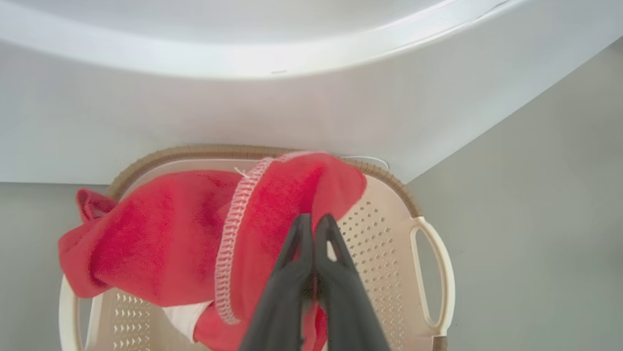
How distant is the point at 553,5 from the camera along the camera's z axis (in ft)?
0.587

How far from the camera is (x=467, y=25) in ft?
0.620

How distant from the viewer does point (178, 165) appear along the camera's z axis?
281 millimetres

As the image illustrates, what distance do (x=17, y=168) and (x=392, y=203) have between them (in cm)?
38.4

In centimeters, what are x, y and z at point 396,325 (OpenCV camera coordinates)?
(8.3, 14.8, 28.3)

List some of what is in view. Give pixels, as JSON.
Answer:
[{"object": "garment", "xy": [165, 241]}, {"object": "basket", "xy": [435, 265]}]

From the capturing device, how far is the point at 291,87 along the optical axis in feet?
0.746

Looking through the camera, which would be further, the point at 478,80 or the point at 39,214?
the point at 39,214

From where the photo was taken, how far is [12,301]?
0.981 feet

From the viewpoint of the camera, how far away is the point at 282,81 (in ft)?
0.723

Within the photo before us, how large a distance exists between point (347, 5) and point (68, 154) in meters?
0.281

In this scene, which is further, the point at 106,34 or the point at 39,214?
the point at 39,214

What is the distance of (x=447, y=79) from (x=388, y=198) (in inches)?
4.85

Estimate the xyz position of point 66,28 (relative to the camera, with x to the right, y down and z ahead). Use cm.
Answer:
(-14.6, -8.8, 17.9)

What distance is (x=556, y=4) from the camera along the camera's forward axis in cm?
17.8

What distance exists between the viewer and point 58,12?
6.79 inches

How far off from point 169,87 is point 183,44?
0.032 metres
